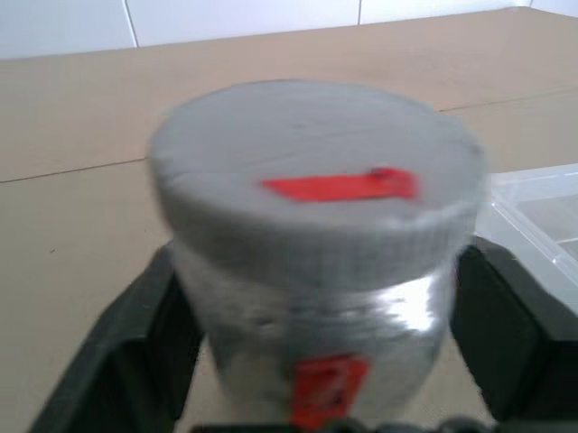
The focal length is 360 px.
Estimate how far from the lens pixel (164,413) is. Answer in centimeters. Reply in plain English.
It's roughly 6.8 centimeters from the lens.

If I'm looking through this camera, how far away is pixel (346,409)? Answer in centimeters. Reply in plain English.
It's 6.6 centimeters away.

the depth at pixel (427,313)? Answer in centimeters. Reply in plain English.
Close to 6.2 centimeters.

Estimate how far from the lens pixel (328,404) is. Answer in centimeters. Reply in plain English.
6.4 centimeters, roughly.

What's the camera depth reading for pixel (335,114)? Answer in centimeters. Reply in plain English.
6.4 centimeters.

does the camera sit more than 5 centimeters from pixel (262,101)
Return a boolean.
True

